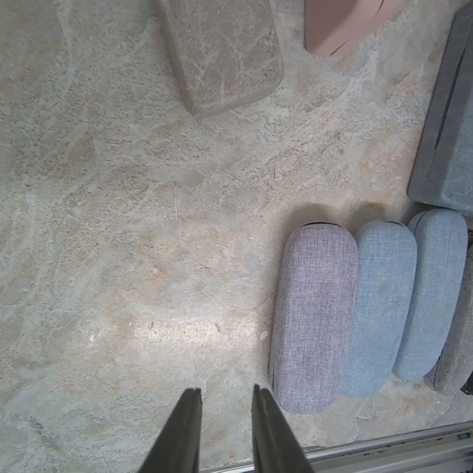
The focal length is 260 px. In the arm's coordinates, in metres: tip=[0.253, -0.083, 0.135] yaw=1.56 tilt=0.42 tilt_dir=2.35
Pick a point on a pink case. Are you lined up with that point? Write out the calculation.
Pink case: at (339, 22)
Going straight down, the gripper lands at: (181, 288)
Offset right in the image ≈ 0.095 m
Offset up in the image ≈ 0.167 m
Image right, in the arm's axes = (cos(yaw), sin(yaw)) = (cos(1.56), sin(1.56)) = (0.011, 1.000)
Image up, in the arm's axes = (-sin(yaw), cos(yaw)) = (-1.000, 0.011)
Move = offset right × image right + offset up × image up = 0.095 × (0.011, 1.000) + 0.167 × (-1.000, 0.011) = (-0.166, 0.097) m
New position = tip + move = (0.253, -0.083) + (-0.166, 0.097) = (0.087, 0.014) m
Length of the move = √((-0.166)² + 0.097²) = 0.192 m
Lined up (within 0.02 m)? 0.192 ≥ 0.02, so no
